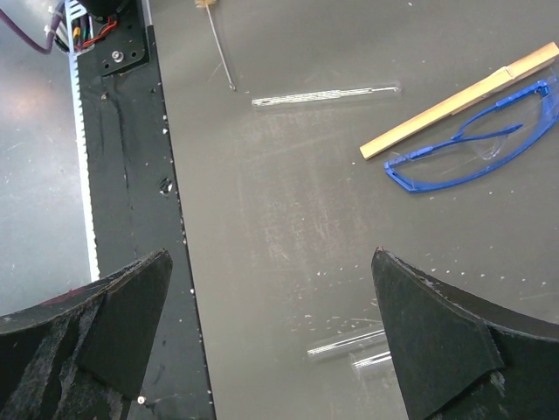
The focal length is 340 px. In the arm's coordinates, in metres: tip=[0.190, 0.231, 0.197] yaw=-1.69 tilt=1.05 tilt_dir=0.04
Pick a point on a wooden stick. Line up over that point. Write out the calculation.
Wooden stick: at (540, 59)
Spot straight below the gripper: (323, 263)
Gap right in the image ≈ 0.187 m
Gap up in the image ≈ 0.168 m
Image right, in the arm's axes = (cos(yaw), sin(yaw)) = (cos(-1.69), sin(-1.69)) = (-0.119, -0.993)
Image up, in the arm's axes = (-sin(yaw), cos(yaw)) = (0.993, -0.119)
Move = gap right × image right + gap up × image up = 0.187 × (-0.119, -0.993) + 0.168 × (0.993, -0.119) = (0.145, -0.206) m
Goal = tip + move = (0.190, 0.231) + (0.145, -0.206) = (0.335, 0.025) m
Distance to move = √(0.145² + (-0.206)²) = 0.252 m
Already lined up (within 0.02 m)? 0.252 ≥ 0.02, so no
